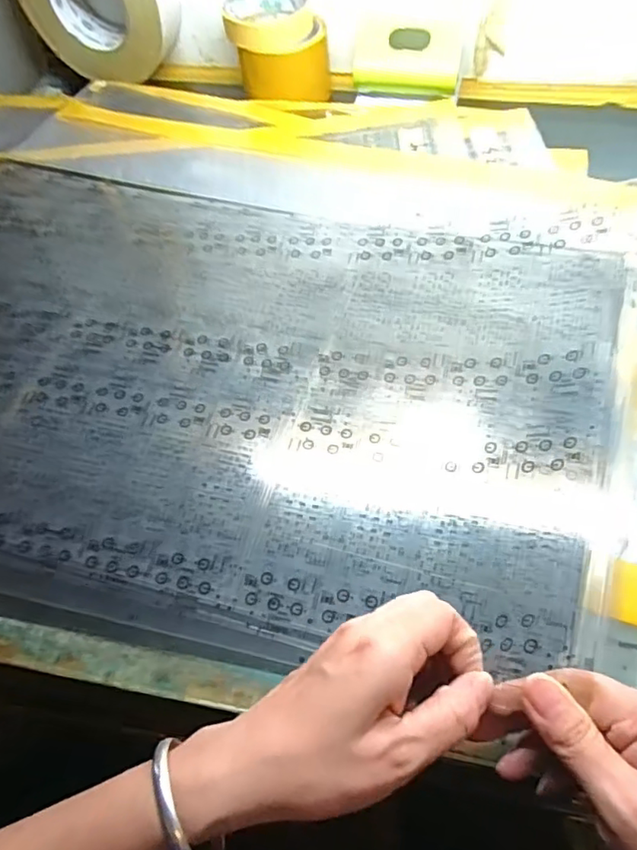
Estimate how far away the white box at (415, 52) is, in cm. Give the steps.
Edges: (352, 57), (463, 57)
Physical span: about 10.5 cm
Span in the image = 463 - 352 = 111 px
Focal length: about 570 px
Distance = focal length * physical span / span in the image = 570 * 10.5 / 111 = 53.9 cm
